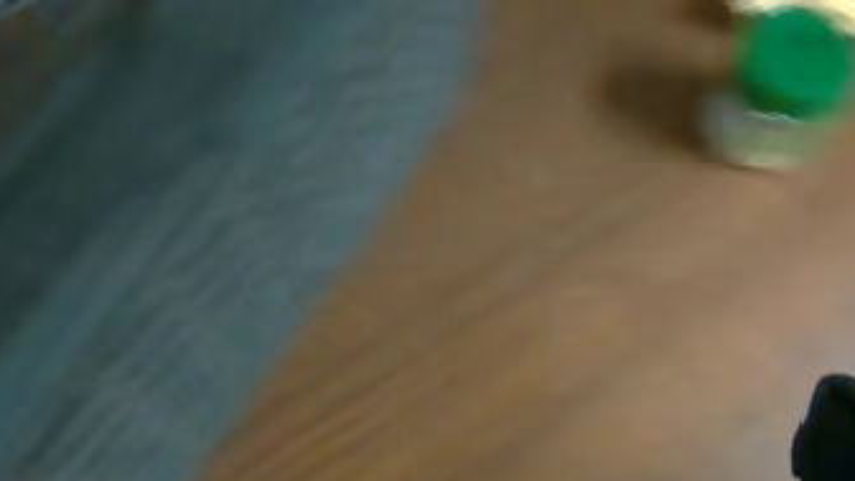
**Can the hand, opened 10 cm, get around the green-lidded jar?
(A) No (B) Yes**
(B) Yes

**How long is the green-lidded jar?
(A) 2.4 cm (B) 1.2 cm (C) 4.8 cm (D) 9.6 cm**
(D) 9.6 cm

